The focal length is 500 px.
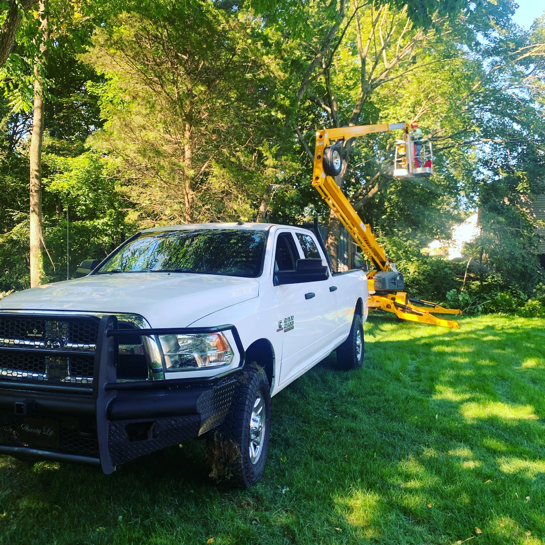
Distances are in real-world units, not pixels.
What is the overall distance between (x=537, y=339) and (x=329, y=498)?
8086mm

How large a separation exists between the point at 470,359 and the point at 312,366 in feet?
13.0

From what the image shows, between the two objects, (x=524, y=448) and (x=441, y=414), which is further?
(x=441, y=414)

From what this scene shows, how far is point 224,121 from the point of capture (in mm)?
11484

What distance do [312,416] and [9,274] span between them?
17.9 metres

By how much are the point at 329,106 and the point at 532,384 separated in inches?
598

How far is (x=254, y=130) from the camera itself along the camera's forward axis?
1261 cm

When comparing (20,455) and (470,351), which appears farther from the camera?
(470,351)

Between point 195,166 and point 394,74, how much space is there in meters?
11.0

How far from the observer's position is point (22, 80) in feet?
35.1

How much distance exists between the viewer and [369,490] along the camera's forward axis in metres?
3.58

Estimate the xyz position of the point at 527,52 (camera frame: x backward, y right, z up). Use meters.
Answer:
(-18.48, 9.49, 8.19)

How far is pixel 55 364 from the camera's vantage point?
2992 mm

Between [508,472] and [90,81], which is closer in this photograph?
[508,472]

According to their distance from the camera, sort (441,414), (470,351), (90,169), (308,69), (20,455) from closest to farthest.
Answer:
(20,455) < (441,414) < (470,351) < (308,69) < (90,169)

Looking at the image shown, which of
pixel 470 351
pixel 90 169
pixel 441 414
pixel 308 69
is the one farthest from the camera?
pixel 90 169

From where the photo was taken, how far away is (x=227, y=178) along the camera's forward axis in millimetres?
11250

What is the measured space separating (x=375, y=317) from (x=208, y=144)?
20.4ft

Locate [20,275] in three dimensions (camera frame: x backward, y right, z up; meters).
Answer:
(-19.38, -9.81, -0.11)

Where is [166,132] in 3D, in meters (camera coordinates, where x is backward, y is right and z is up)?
(-11.39, -2.42, 3.21)

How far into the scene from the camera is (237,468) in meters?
3.34

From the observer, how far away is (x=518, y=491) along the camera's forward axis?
11.7 ft

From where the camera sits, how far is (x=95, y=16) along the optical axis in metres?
11.3
